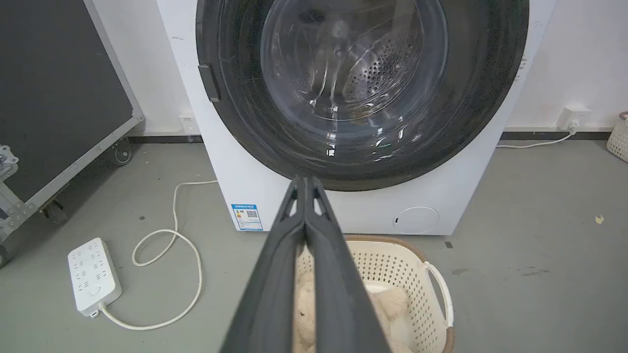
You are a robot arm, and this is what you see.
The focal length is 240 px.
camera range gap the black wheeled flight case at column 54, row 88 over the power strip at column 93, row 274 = 120 millimetres.
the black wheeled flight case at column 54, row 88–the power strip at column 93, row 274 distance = 619 millimetres.
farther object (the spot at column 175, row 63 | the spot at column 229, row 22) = The spot at column 175, row 63.
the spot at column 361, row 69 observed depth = 448 millimetres.
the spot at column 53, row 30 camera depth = 724 millimetres.
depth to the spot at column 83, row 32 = 830 millimetres.
